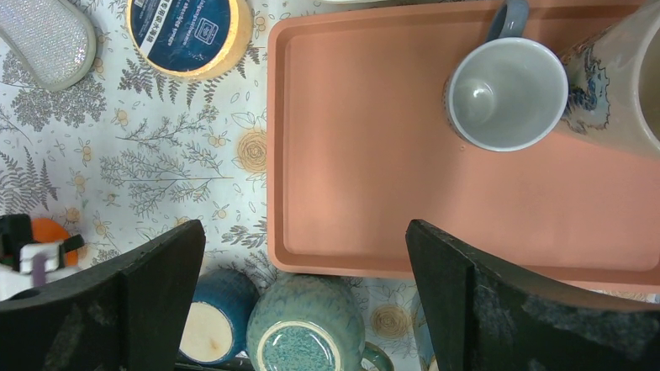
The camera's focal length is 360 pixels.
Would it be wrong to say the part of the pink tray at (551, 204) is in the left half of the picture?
yes

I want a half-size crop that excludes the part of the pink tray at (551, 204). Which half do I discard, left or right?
right

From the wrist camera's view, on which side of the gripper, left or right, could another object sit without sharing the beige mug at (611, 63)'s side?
left

